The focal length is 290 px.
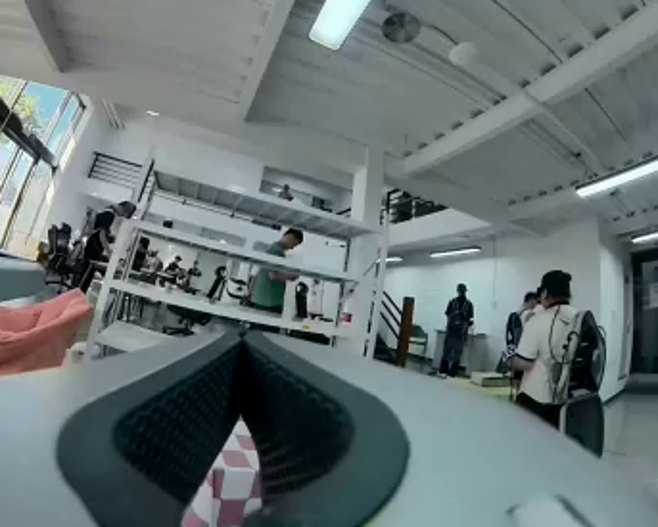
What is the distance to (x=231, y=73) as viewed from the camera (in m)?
1.951

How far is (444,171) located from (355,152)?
45.25 inches

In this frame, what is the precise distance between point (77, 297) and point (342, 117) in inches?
104.75

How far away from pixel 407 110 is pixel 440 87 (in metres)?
0.382

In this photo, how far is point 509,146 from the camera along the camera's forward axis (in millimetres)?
2654

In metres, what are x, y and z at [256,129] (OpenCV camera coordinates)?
(-0.652, -1.265, 2.475)

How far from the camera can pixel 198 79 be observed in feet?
6.611

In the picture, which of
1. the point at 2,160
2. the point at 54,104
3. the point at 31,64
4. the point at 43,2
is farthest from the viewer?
the point at 54,104

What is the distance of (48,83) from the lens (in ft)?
5.048

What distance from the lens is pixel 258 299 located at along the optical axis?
282.4cm

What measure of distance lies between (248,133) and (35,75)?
2.335 m

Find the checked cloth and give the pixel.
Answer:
(217, 512)

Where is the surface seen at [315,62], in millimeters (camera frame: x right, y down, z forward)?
(-25, -1459, 1817)

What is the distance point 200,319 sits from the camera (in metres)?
3.622

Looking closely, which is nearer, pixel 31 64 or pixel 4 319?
pixel 4 319

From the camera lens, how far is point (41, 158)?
3.946 meters

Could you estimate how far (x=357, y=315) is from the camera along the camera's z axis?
8.897 ft

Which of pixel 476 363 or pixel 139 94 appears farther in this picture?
pixel 476 363
